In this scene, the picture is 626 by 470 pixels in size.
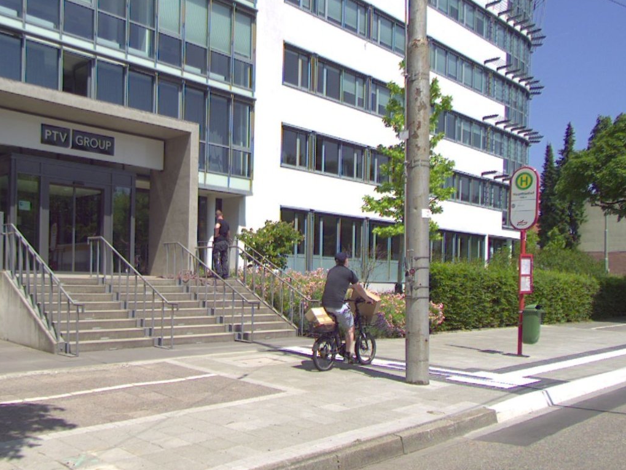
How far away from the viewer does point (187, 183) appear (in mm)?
17242

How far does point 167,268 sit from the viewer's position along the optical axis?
17.6 m

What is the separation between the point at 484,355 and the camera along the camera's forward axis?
1199 centimetres

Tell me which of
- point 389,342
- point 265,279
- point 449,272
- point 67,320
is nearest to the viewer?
point 67,320

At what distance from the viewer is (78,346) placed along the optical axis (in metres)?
9.93

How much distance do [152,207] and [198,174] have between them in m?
2.03

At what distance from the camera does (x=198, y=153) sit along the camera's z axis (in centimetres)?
1734

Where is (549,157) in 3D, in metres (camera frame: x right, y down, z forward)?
(27.44, -8.65, 79.52)

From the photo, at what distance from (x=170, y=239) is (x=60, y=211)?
5.75 meters

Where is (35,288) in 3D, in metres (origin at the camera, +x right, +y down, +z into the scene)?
(-5.03, 0.91, 10.43)

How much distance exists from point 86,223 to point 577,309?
17.9 metres

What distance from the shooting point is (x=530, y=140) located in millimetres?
42665

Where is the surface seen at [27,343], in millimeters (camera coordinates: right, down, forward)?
(-5168, 1876, 10310)

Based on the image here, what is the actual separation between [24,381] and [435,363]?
6600 millimetres

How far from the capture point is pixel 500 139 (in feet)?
130

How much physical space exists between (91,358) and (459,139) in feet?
94.7

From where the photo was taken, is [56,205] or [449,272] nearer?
[449,272]

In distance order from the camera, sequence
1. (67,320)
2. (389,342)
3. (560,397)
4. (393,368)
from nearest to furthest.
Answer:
(560,397) < (393,368) < (67,320) < (389,342)

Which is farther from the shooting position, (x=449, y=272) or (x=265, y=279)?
(x=449, y=272)

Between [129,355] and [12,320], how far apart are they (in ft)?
9.80

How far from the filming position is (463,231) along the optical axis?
3532 centimetres

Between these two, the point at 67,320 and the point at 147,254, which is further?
the point at 147,254

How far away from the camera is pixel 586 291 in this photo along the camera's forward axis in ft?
82.3
